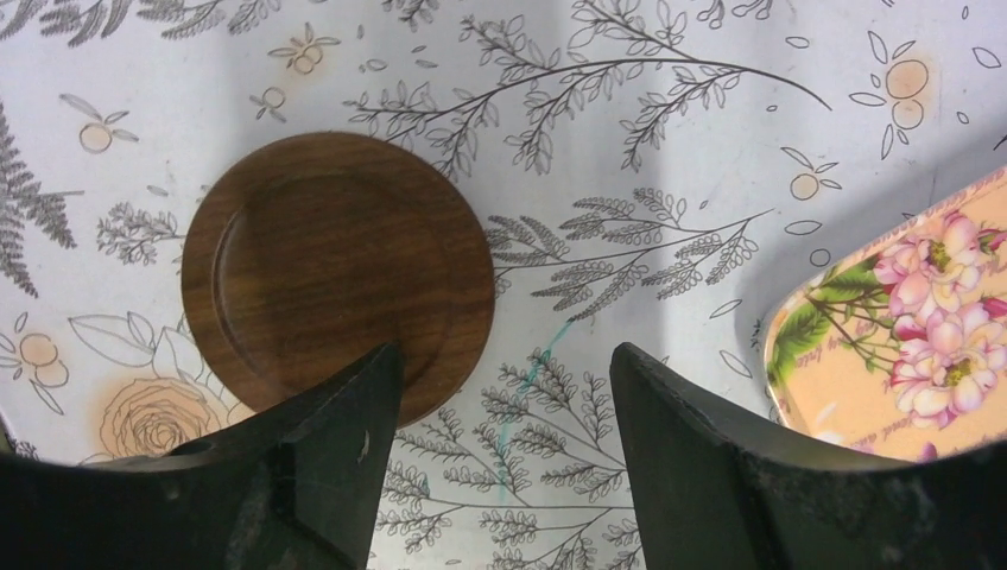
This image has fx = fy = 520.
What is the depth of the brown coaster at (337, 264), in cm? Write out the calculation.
Actual size ≈ 8.8 cm
Edge pixels: (183, 260), (493, 291)
Size in pixels = sqrt((493 - 183)^2 + (291 - 260)^2) = 312 px
Depth = focal length * actual size / size in pixels = 520 * 8.8 / 312 = 14.7 cm
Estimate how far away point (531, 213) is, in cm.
15.2
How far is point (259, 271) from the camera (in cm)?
14.7
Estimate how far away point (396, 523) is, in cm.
16.6
